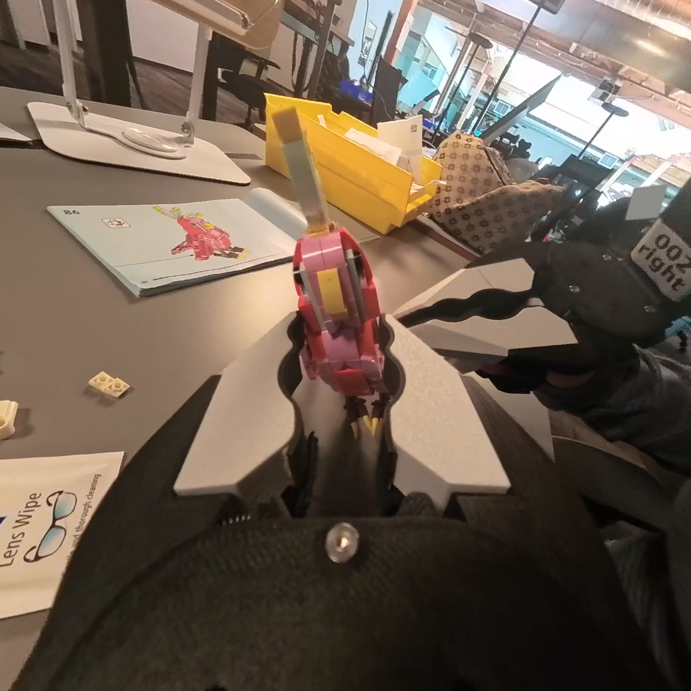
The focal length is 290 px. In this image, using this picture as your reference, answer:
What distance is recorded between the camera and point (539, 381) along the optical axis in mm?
174

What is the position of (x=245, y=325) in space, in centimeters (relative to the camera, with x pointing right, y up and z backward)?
(-7.9, 1.5, -22.9)

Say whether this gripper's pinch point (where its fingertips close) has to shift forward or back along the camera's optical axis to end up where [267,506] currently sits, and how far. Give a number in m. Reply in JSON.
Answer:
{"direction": "back", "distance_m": 0.094}

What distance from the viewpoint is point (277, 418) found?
7.8 centimetres

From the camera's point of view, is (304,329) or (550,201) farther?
(550,201)

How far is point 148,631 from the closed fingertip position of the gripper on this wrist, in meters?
0.13

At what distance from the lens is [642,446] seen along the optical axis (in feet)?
0.75

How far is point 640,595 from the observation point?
169mm

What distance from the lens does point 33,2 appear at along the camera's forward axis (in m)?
2.47

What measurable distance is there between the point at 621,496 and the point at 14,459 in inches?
21.44

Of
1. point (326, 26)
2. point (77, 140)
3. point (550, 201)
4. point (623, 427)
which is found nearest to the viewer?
point (623, 427)

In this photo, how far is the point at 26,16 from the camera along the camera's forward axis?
247.2cm

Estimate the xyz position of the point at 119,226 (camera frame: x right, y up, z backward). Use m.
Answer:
(-0.198, 0.104, -0.254)

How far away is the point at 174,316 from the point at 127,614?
7.88 inches

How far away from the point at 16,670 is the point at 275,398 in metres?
0.12

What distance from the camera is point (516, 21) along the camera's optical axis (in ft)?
14.45

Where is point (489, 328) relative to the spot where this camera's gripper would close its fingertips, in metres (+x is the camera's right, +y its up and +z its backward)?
(0.079, -0.006, -0.006)

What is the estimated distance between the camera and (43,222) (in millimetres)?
226

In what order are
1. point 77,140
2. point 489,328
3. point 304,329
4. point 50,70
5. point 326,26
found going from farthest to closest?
point 50,70
point 326,26
point 77,140
point 489,328
point 304,329

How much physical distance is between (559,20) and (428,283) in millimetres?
6413

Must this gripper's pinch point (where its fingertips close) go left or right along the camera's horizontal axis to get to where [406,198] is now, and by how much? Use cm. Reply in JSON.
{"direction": "right", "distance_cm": 9.5}

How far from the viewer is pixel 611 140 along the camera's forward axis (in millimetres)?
4707

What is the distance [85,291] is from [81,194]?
14.4 cm

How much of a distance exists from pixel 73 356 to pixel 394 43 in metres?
6.91

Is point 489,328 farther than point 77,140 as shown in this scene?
No

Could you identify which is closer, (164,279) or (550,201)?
(164,279)

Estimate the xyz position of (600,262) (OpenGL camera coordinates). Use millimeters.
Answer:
(159, 52, -181)
